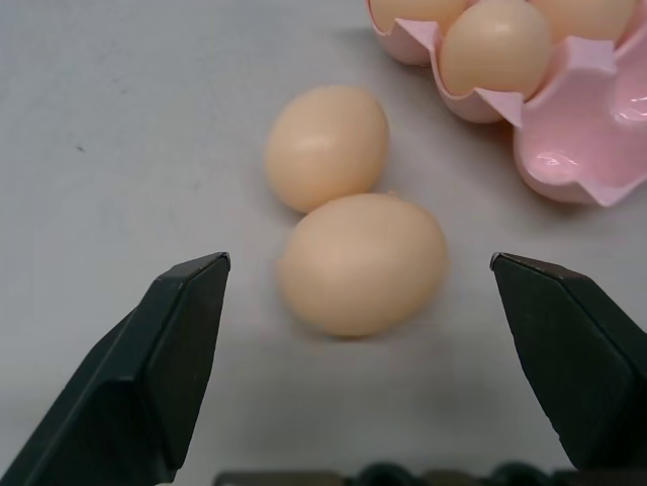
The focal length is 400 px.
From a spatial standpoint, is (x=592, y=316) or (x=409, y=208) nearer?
(x=592, y=316)

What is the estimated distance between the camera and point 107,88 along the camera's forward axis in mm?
167

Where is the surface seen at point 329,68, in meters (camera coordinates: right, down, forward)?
(0.002, -0.080, 0.180)

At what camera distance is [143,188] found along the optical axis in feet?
0.468

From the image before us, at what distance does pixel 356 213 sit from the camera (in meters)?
0.102

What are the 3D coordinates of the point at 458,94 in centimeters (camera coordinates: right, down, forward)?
(4.9, -5.4, 14.3)

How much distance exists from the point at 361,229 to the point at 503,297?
1.50 inches

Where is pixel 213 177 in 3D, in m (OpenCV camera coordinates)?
(-0.040, -0.025, 0.147)

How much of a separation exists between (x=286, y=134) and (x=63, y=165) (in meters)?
0.089

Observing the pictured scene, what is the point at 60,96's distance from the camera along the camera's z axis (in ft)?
0.538

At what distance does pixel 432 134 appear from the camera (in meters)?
0.162

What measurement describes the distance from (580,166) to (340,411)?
0.126 m

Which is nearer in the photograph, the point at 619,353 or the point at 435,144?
the point at 619,353

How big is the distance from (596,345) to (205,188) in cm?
12.3

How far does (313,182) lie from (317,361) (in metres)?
0.052

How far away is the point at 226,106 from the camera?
6.52 inches

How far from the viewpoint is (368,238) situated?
3.85 inches

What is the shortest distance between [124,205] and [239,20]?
0.116 meters

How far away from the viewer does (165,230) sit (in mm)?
134

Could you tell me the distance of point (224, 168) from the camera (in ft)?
0.489

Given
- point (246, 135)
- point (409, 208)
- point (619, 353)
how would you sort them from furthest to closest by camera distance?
point (246, 135)
point (409, 208)
point (619, 353)

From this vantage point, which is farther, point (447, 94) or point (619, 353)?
point (447, 94)

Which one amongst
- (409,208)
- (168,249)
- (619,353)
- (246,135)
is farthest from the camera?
(246,135)
